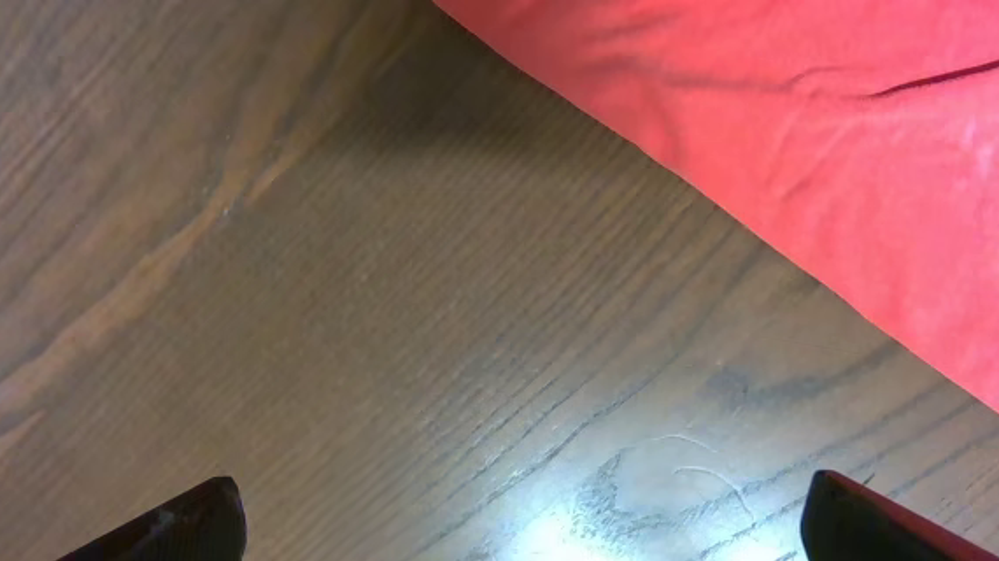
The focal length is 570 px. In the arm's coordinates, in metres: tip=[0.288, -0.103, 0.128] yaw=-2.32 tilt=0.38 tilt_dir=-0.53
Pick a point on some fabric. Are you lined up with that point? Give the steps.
Fabric: at (868, 121)
Where the gripper would land: (549, 378)
Error right in the picture ≈ 0.118 m
Error up in the picture ≈ 0.100 m
Picture right, in the arm's axes = (cos(yaw), sin(yaw)) = (cos(-2.32), sin(-2.32)) = (-0.681, -0.732)
Picture up, in the arm's axes = (-sin(yaw), cos(yaw)) = (0.732, -0.681)
Move = error right × picture right + error up × picture up = 0.118 × (-0.681, -0.732) + 0.100 × (0.732, -0.681) = (-0.007, -0.154) m
New position = tip + move = (0.288, -0.103) + (-0.007, -0.154) = (0.281, -0.257) m
Length of the move = √((-0.007)² + (-0.154)²) = 0.154 m
Lined up (within 0.02 m)? 0.154 ≥ 0.02, so no
